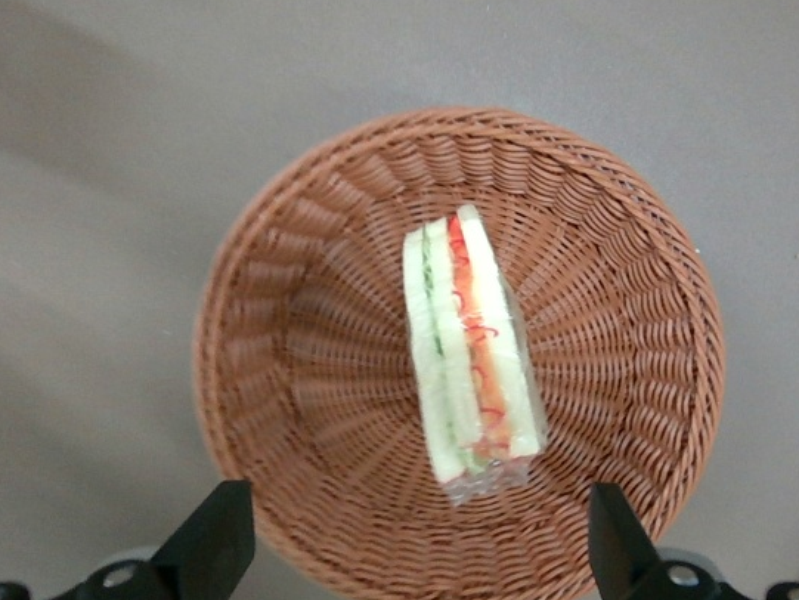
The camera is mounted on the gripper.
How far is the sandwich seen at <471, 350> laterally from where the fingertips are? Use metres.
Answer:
0.015 metres to the right
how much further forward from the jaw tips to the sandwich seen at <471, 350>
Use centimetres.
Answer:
10.4 centimetres
